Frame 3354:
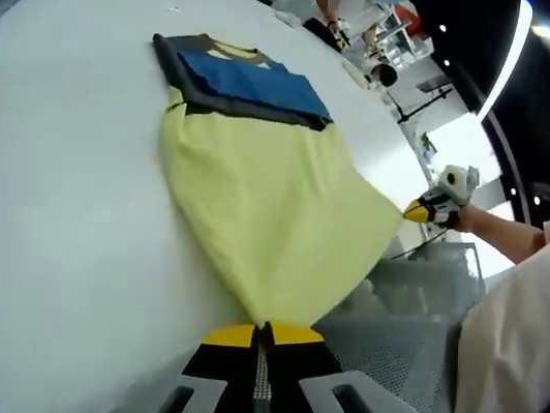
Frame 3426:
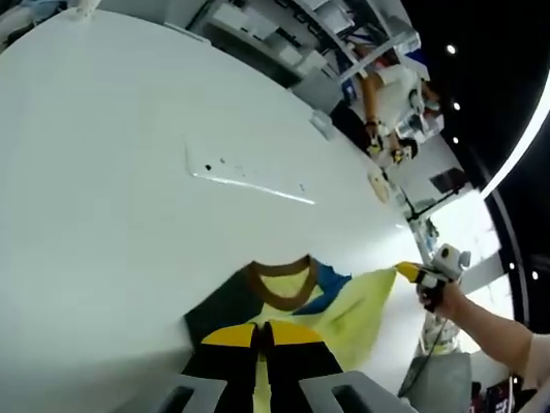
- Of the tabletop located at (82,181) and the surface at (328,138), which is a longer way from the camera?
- I think the surface at (328,138).
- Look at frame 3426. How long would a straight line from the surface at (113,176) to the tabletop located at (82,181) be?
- Roughly 1.5 inches.
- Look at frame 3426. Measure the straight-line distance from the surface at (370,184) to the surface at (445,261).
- About 30.7 inches.
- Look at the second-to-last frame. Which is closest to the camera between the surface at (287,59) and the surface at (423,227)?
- The closer one is the surface at (287,59).
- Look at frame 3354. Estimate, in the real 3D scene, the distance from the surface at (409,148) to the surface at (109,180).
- Roughly 69.7 inches in a straight line.
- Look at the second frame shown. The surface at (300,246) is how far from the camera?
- The depth is 14.2 inches.
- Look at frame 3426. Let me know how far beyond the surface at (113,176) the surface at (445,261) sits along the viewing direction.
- 6.1 inches farther.
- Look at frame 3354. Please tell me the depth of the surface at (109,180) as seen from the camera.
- Approximately 5.2 inches.
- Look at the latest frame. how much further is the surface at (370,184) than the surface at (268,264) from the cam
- The surface at (370,184) is 31.1 inches farther back.
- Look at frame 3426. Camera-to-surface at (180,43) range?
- It's 18.2 inches away.
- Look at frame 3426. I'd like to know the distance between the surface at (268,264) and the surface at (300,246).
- approx 3.6 inches
